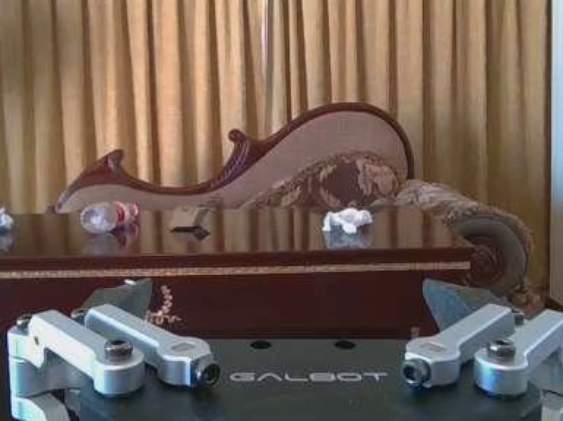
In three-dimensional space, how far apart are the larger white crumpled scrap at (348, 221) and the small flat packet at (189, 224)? roughly 1.1 ft
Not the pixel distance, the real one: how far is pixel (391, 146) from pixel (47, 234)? roughly 5.7 ft
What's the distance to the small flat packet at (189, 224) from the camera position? roughly 4.1 ft
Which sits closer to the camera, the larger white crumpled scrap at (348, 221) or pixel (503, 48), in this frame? the larger white crumpled scrap at (348, 221)
